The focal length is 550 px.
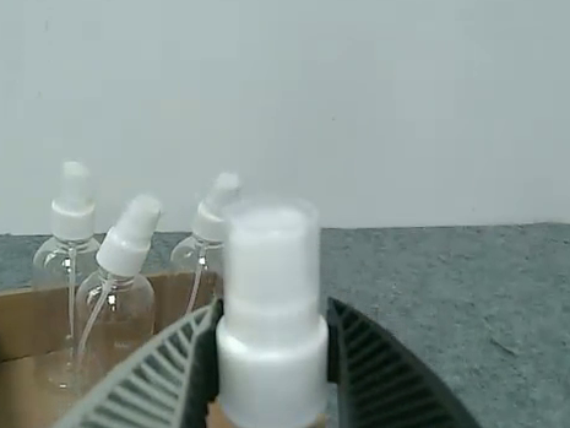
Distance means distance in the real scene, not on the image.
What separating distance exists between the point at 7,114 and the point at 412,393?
509mm

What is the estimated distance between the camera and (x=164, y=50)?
1.683ft

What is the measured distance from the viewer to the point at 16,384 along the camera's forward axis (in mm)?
380

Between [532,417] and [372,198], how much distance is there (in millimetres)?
299

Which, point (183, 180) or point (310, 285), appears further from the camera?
point (183, 180)

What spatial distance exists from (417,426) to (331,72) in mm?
509

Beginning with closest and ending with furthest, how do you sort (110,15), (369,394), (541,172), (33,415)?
(369,394)
(33,415)
(110,15)
(541,172)

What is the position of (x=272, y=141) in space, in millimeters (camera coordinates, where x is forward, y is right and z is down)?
(584, -13, -76)

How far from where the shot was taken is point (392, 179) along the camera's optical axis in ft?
2.137

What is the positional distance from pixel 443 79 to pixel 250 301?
1.759 ft

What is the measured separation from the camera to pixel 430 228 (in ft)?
2.289

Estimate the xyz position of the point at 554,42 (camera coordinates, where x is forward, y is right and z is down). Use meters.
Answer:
(0.598, 0.292, -0.186)

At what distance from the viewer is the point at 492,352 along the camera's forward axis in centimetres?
51.4

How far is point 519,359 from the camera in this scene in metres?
0.513

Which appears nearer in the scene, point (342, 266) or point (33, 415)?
point (33, 415)

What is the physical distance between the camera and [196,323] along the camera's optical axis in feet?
0.405

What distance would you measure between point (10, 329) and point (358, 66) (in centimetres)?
39.3

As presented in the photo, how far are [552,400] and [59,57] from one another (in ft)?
1.706

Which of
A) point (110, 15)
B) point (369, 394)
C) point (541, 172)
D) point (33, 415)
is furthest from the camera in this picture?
point (541, 172)

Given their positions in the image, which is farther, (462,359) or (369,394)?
(462,359)

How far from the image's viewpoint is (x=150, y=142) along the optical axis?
0.553 meters

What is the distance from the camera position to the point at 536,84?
0.623 metres

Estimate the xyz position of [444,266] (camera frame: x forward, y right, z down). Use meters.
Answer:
(0.631, 0.183, 0.061)
